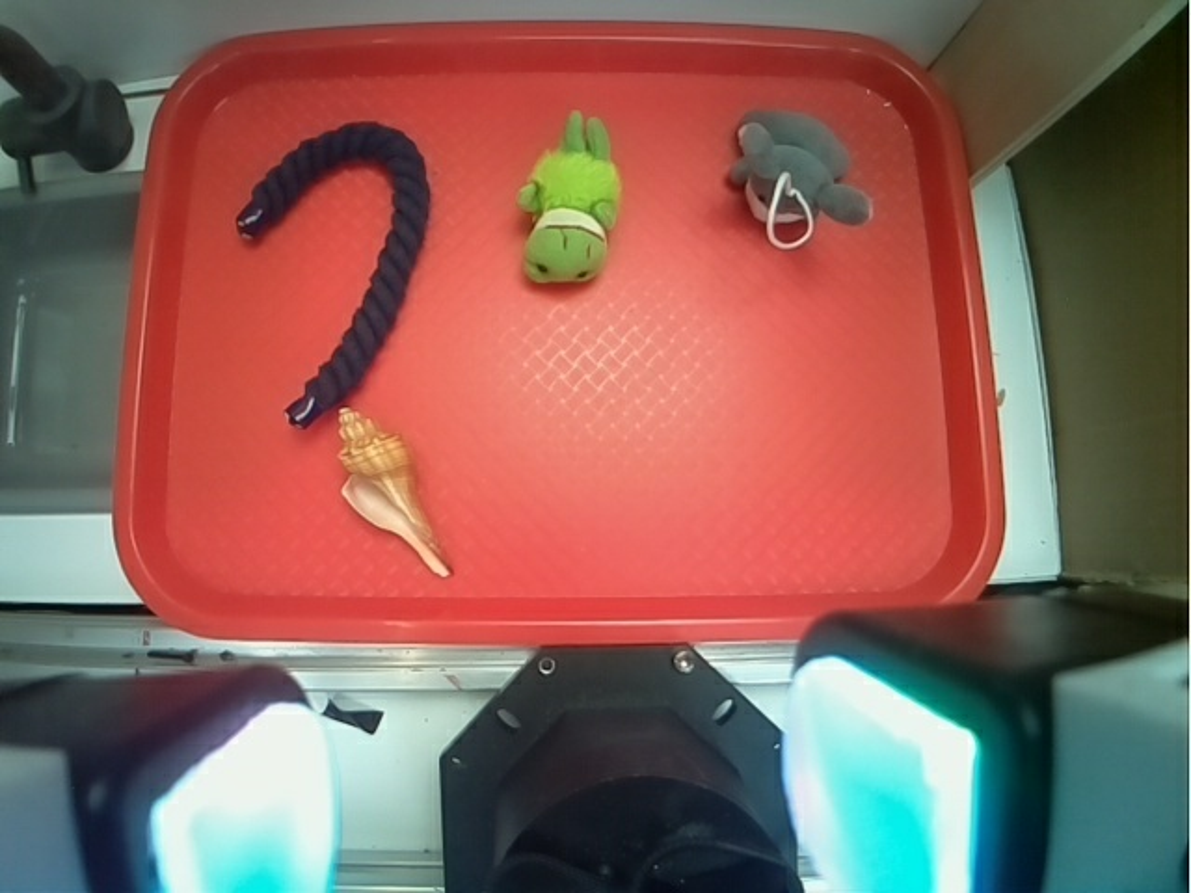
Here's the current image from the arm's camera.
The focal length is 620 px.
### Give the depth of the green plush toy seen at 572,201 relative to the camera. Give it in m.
0.264m

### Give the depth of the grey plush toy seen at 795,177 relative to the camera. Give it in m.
0.251m

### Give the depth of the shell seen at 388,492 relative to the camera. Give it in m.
0.260m

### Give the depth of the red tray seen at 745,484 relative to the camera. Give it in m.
0.285m

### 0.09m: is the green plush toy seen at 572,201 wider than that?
no

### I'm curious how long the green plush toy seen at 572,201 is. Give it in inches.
2.9in

